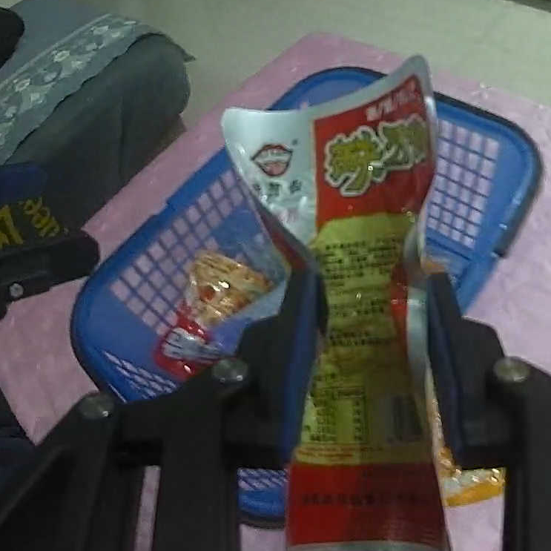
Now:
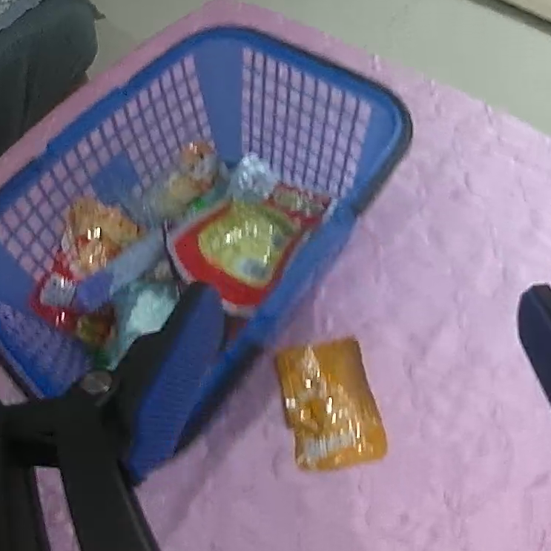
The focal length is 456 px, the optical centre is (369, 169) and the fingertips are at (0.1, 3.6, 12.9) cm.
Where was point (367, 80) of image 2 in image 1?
[488, 114]
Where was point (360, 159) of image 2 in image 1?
[488, 195]
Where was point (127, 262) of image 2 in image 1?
[255, 309]
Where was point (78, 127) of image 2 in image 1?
[197, 182]
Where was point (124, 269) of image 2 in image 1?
[251, 314]
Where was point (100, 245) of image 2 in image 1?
[227, 297]
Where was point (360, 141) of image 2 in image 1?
[487, 177]
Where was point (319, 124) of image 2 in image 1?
[443, 162]
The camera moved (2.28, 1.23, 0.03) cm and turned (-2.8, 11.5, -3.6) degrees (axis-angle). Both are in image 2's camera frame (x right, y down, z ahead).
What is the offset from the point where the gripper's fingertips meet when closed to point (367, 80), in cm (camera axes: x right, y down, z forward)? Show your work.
Same point in image 1: (488, 114)
Lens distortion: too large to triangulate
Estimated depth ≈ 27.3 cm
Right of the camera = (x - centre x) · depth / focal length = (367 - 369) · 27.3 / 456 = -0.1 cm
Down from the camera = (y - centre y) · depth / focal length = (80 - 169) · 27.3 / 456 = -5.3 cm
From the fingertips = (right, down, depth) - fingertips = (-0.1, -5.3, 27.3) - (0.1, 3.6, 12.9) = (-0.2, -8.9, 14.4) cm
If I closed now, would that point be between the fingertips? no
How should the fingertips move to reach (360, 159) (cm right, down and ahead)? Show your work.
Same point in image 1: (488, 195)
Lens distortion: too large to triangulate
Estimated depth ≈ 29.6 cm
Right of the camera = (x - centre x) · depth / focal length = (360 - 369) · 29.6 / 456 = -0.6 cm
Down from the camera = (y - centre y) · depth / focal length = (159 - 169) · 29.6 / 456 = -0.6 cm
From the fingertips = (right, down, depth) - fingertips = (-0.6, -0.6, 29.6) - (0.1, 3.6, 12.9) = (-0.7, -4.2, 16.7) cm
If I closed now, would that point be between the fingertips? no
